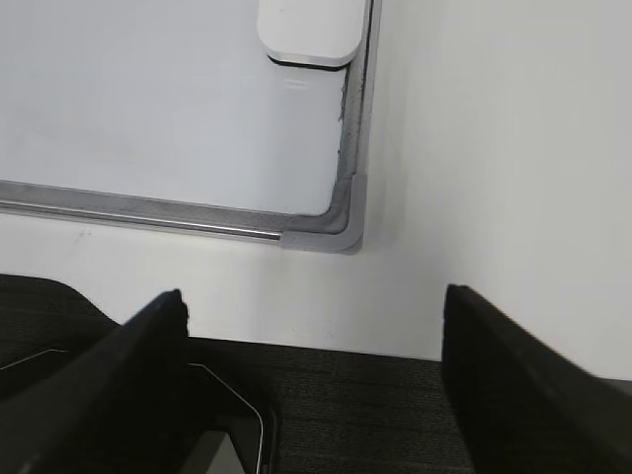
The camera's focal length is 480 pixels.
the surface at 504,346 vs the surface at 609,232 nearer	The surface at 504,346.
the eraser @ 308,30 distance from lens	28.2 centimeters.
the surface at 408,241 depth	29.4 centimeters.
the surface at 596,142 z distance from camera	30.9 centimeters.
